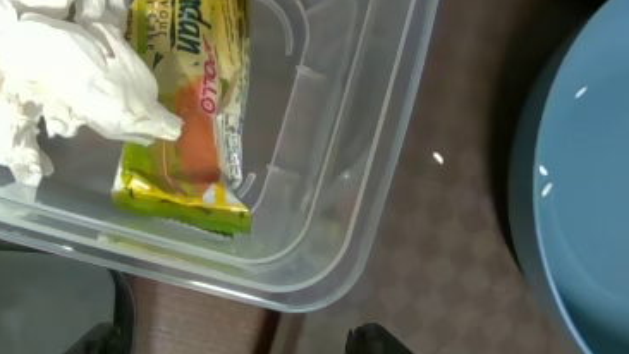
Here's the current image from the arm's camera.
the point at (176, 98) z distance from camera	0.219 m
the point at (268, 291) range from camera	0.145 m
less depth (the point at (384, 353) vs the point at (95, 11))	the point at (384, 353)
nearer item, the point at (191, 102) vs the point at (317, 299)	the point at (317, 299)
